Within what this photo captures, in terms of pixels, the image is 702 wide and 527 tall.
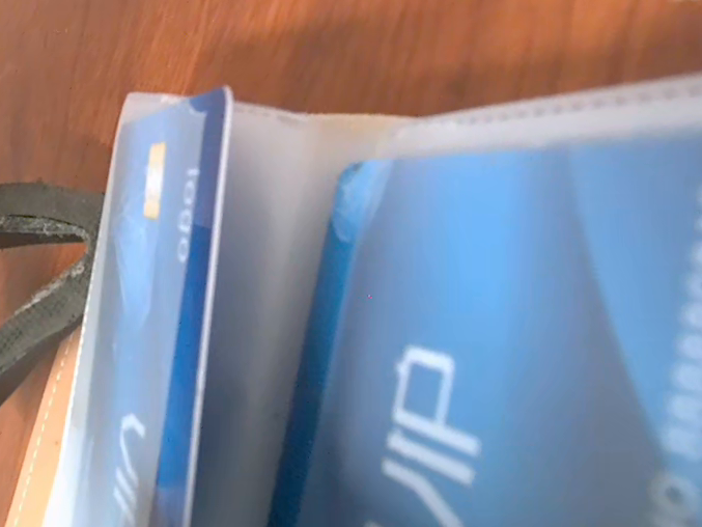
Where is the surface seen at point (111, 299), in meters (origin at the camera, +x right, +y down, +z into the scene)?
(-0.039, 0.006, 0.111)

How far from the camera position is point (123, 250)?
0.11 meters

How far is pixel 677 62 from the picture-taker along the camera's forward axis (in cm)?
9.3

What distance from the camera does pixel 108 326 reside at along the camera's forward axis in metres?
0.11

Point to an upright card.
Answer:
(167, 251)

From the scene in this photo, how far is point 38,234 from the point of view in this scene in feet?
0.49

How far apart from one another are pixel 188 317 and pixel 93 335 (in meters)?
0.04

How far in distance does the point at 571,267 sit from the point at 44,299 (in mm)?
112

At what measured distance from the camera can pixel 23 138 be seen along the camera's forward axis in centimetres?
19.6

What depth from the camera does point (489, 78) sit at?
0.11 m

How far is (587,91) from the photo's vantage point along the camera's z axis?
3.81 inches

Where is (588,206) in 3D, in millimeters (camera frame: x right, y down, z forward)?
(19, -5, 70)

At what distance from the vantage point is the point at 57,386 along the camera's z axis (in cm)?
15.5
